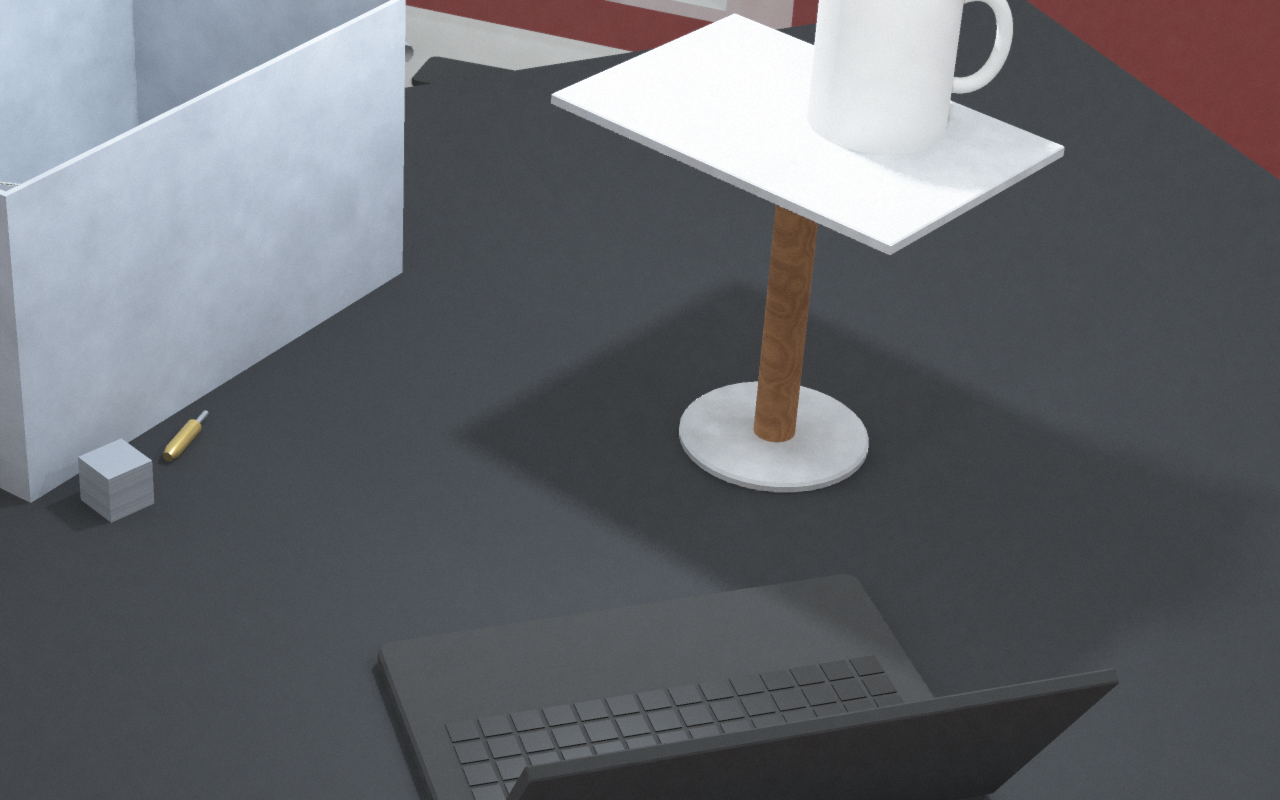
The scene depth at the spot at (774, 413) is 5.7 feet.
From the lens, the spot at (38, 44) is about 6.2 feet away.
Seen from the camera, the plug near (184, 437) lies at a depth of 5.6 feet.
The spot at (134, 57) and the spot at (1185, 212) sit about 2.7 feet from each other.
Out of the spot at (1185, 212) and the cube near (116, 480), the one further from the camera is the spot at (1185, 212).
The spot at (134, 57) has a depth from the camera of 6.5 feet.
